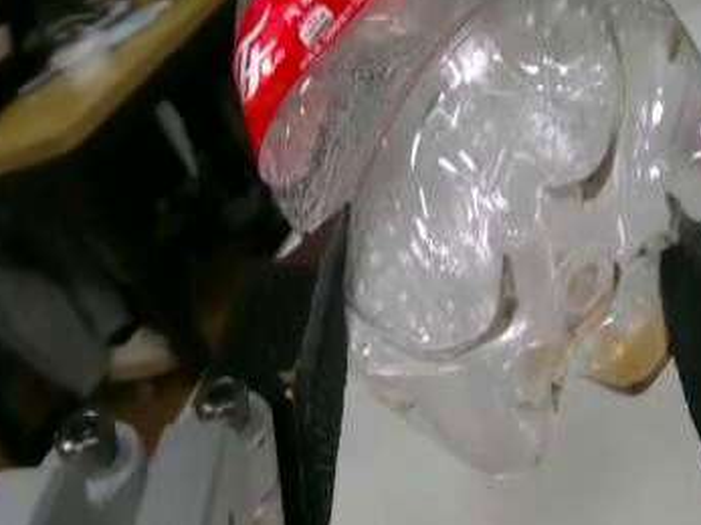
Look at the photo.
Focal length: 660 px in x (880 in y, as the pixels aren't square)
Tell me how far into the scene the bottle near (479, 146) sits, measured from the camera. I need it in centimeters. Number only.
12.9

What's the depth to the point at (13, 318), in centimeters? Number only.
189.5

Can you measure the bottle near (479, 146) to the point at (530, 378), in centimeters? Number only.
3.6

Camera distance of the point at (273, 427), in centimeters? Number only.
9.2

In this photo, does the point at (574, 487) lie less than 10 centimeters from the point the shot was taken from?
No.

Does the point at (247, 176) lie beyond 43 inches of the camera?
Yes.

